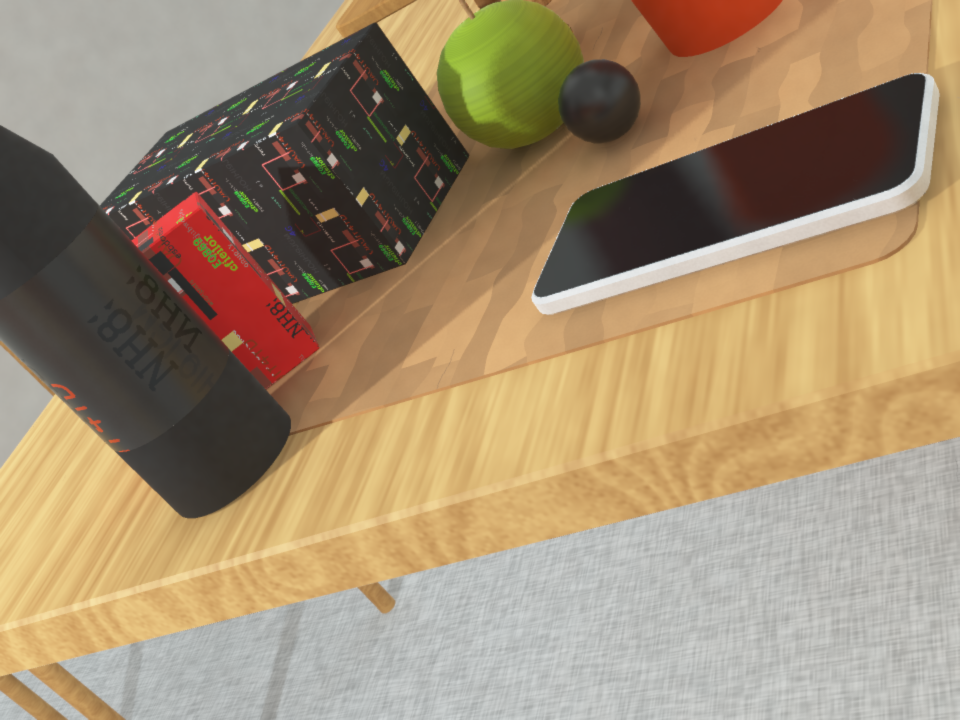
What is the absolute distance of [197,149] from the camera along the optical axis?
578 mm

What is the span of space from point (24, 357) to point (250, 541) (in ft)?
0.349

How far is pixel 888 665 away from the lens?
1.247 m

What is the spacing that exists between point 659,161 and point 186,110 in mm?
3122

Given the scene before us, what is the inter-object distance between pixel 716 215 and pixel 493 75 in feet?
0.534

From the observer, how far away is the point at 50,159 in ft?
1.392

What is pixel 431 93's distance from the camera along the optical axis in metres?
0.719

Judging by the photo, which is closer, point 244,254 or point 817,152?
point 817,152

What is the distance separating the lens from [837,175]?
0.372 metres

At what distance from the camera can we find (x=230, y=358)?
1.537 ft

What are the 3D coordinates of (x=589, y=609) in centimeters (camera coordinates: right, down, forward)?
(14.5, 33.0, 157.1)

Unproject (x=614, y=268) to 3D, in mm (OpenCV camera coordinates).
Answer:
(46, -32, 410)

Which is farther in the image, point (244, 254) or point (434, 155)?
point (434, 155)

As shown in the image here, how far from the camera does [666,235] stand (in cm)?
40.7

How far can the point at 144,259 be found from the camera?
44.8 centimetres

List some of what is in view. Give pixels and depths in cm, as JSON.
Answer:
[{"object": "box", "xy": [309, 167], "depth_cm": 52.0}]

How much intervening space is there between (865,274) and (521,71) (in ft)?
0.735

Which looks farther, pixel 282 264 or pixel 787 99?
pixel 282 264
